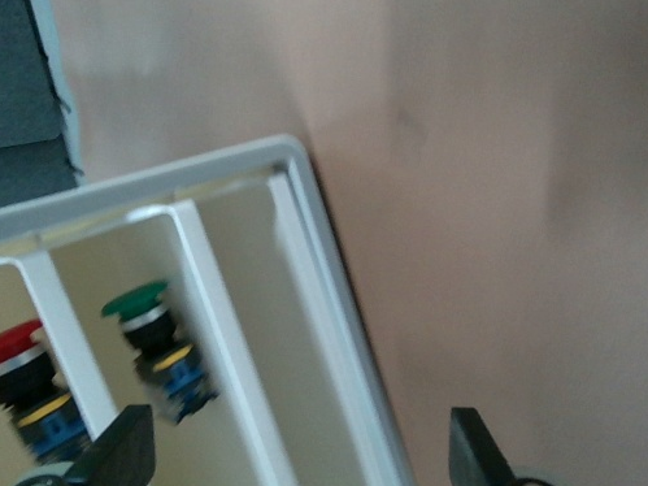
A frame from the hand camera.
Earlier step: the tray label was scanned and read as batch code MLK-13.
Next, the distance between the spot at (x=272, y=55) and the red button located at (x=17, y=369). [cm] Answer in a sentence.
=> Between the spot at (x=272, y=55) and the red button located at (x=17, y=369), the distance is 21.9 cm.
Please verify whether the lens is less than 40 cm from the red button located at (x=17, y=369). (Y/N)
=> Y.
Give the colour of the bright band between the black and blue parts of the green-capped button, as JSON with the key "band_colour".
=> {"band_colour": "yellow"}
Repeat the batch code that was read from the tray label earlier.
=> MLK-13
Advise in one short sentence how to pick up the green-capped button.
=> Grip it around its body and lift it clear of the compartment walls.
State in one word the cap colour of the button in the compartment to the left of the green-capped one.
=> Red
